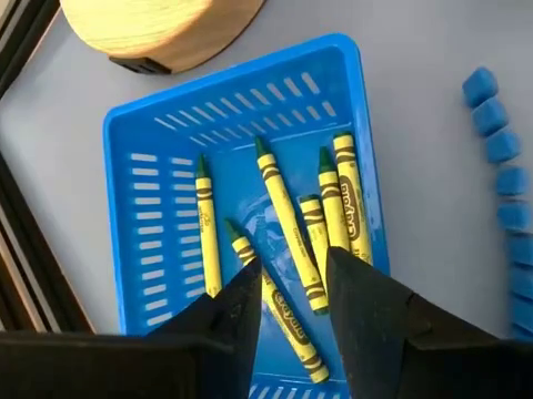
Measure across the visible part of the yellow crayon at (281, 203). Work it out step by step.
Actual size: about 9.1 cm
Edge pixels: (257, 137), (323, 314)
Size in the image = sqrt((323 - 257)^2 + (314 - 137)^2) = 189 px
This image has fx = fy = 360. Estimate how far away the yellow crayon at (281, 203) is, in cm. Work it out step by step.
Distance from the camera = focal length * actual size / size in the image = 360 * 9.1 / 189 = 17.3 cm
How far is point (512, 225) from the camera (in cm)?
12.9
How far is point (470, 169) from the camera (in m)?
0.15
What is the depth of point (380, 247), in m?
0.11
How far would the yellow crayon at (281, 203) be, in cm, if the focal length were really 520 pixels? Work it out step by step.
Distance from the camera = focal length * actual size / size in the image = 520 * 9.1 / 189 = 25.0 cm
